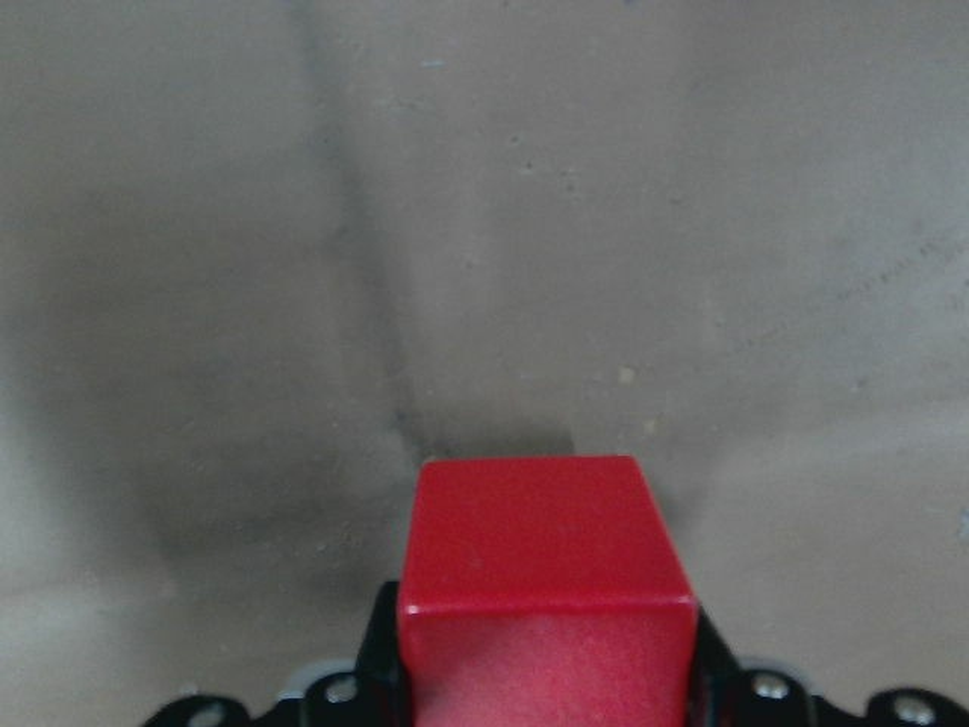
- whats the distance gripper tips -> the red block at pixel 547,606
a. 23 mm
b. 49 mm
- b.
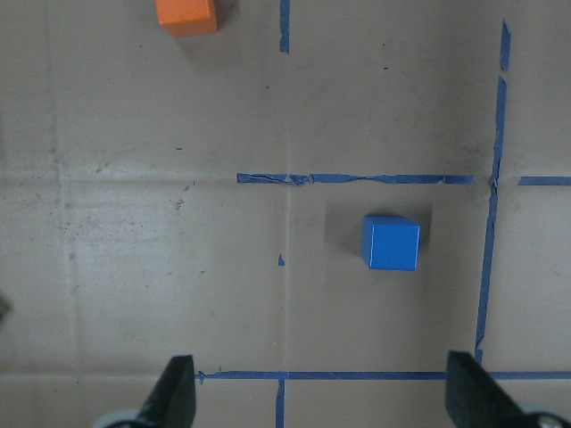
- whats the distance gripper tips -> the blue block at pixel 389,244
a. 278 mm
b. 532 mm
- a.
